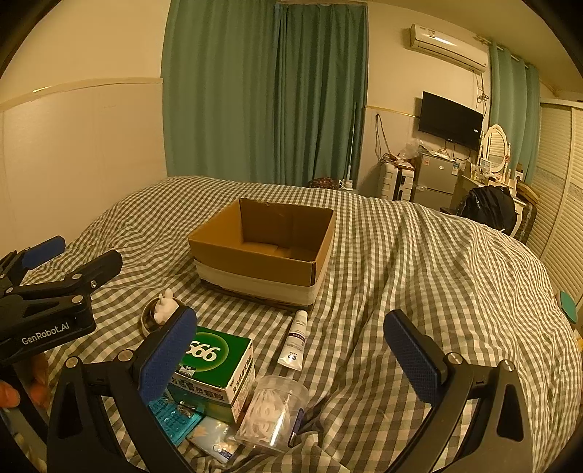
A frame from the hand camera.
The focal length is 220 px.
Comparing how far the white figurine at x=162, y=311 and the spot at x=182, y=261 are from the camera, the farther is the spot at x=182, y=261.
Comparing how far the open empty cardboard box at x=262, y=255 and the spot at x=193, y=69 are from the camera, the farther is the spot at x=193, y=69.
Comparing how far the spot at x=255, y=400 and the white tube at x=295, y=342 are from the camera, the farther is the white tube at x=295, y=342.
